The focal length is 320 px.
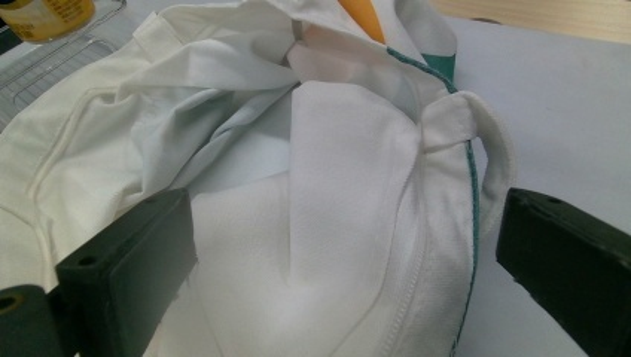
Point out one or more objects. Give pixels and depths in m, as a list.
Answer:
- white loop handle (497,159): 0.150 m

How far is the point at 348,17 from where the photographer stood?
0.20m

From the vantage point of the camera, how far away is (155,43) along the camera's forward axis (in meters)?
0.24

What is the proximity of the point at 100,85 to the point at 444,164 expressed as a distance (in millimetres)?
243

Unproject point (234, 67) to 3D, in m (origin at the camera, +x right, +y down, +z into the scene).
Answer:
(-0.056, -0.077, 0.224)

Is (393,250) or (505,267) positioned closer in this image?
(505,267)

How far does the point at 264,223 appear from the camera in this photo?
0.518 feet

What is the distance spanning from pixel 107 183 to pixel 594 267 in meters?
0.23

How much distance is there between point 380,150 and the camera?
15.2 centimetres

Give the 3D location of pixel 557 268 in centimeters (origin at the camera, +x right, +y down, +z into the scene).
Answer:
(5.5, 2.1, 7.3)

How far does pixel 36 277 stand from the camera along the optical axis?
180 millimetres

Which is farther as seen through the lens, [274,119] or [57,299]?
[274,119]

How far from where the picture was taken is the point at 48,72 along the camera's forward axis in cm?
38.7

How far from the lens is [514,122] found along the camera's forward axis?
0.721 ft

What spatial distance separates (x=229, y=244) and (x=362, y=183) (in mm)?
68

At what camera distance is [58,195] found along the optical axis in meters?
0.20

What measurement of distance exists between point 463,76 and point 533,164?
3.60 inches

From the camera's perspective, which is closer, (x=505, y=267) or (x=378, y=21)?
(x=505, y=267)
